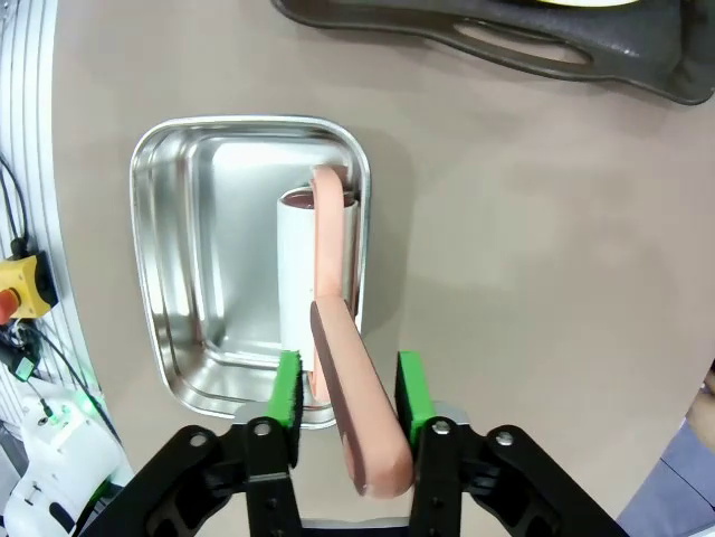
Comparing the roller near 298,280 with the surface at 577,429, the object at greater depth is the surface at 577,429.
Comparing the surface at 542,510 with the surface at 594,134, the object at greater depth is the surface at 594,134.
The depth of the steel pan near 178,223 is 24 centimetres.
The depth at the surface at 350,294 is 22 centimetres.
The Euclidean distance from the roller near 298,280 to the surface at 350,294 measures 3 centimetres.
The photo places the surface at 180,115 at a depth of 23 centimetres.
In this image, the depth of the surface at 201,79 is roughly 22 centimetres.
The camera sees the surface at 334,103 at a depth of 22 centimetres.
